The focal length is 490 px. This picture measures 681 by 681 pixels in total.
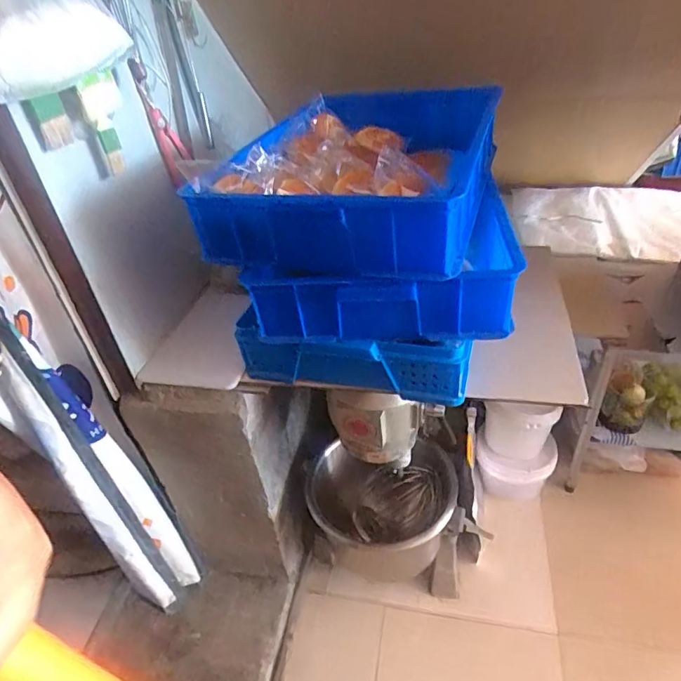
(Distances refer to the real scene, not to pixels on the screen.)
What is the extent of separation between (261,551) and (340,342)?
0.74 meters

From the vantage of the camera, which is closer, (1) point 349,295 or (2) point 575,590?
(1) point 349,295

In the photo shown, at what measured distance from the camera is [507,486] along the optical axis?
56.32 inches

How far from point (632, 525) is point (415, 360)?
3.687 ft

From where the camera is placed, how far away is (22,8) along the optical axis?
0.56 m

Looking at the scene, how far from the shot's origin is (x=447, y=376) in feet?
2.44

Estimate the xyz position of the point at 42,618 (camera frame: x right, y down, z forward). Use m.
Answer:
(-0.656, 0.611, 1.070)

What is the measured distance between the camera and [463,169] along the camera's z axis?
861 mm

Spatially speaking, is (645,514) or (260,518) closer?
(260,518)

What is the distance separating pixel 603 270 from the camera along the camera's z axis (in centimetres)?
146.2

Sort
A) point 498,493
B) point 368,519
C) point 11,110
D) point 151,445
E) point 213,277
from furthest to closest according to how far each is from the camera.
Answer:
point 498,493 > point 368,519 > point 213,277 > point 151,445 > point 11,110

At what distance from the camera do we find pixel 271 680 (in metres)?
1.16

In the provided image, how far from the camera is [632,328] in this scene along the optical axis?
4.155 ft

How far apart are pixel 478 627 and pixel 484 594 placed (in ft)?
0.27

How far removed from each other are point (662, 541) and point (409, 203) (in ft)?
4.46

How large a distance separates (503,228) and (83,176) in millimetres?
686

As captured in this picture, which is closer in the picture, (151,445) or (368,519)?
(151,445)

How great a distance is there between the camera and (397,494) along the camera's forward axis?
4.125ft

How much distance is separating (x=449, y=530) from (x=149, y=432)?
2.354 feet

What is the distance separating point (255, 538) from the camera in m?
1.20

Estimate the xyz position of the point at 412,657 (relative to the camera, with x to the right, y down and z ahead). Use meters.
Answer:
(0.178, 0.782, 1.200)

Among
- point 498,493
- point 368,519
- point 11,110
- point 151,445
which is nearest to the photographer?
point 11,110

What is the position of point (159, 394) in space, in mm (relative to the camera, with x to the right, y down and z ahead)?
(-348, 103, 936)
